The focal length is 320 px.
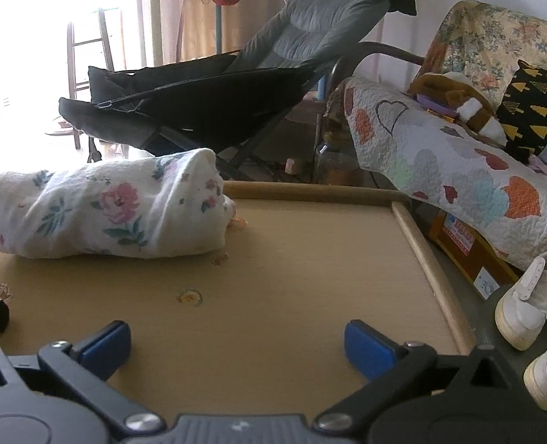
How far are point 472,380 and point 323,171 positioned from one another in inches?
42.87

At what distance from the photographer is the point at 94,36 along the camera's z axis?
141.5cm

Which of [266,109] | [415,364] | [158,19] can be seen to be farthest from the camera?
[158,19]

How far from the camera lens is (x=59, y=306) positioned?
152 mm

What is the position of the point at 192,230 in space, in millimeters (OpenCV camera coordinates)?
(-43, 4, 173)

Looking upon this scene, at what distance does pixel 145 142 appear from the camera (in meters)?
0.621

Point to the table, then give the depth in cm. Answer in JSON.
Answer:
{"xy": [288, 305], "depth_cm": 17.0}

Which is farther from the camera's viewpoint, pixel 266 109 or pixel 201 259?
pixel 266 109

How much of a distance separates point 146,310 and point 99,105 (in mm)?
503

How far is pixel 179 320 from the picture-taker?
15.5cm

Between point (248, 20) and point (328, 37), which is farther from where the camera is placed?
point (248, 20)

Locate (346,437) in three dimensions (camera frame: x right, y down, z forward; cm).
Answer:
(1.5, 4.0, 5.2)

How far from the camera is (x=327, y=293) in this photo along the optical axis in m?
0.178

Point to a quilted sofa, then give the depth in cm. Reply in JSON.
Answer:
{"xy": [464, 164], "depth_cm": 63.0}

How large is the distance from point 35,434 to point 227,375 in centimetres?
10.1

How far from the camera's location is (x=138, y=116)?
551 millimetres

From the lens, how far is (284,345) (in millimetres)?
148

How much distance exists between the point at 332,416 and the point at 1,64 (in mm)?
3180

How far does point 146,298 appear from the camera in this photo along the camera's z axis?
0.165 m
